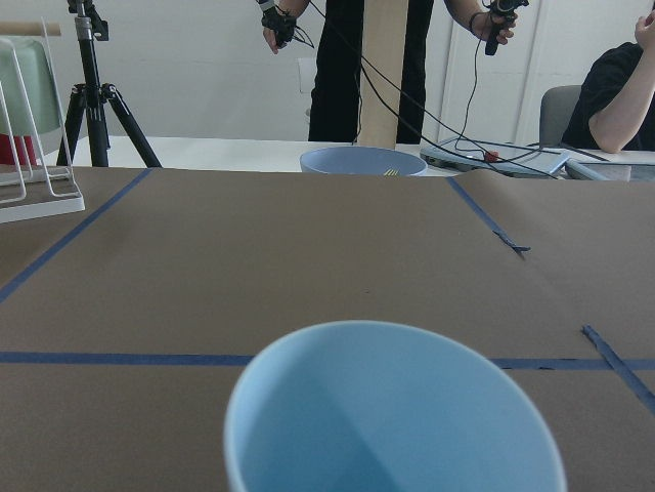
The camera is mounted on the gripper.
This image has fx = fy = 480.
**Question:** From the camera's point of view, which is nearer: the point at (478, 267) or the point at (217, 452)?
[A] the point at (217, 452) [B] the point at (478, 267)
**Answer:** A

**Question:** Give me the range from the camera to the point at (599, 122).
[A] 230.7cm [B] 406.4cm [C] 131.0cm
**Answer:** C

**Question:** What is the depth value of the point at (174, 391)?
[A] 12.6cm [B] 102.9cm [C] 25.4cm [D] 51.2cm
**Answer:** C

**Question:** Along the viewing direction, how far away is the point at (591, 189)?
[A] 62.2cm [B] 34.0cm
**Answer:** A

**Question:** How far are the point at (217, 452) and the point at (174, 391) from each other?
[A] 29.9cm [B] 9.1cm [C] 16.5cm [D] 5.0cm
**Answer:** D

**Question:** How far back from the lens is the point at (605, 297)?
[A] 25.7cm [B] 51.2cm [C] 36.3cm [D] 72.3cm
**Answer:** C

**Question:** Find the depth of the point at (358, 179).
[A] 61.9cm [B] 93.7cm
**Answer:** A

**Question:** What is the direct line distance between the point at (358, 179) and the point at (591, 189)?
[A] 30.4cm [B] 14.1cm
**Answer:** A

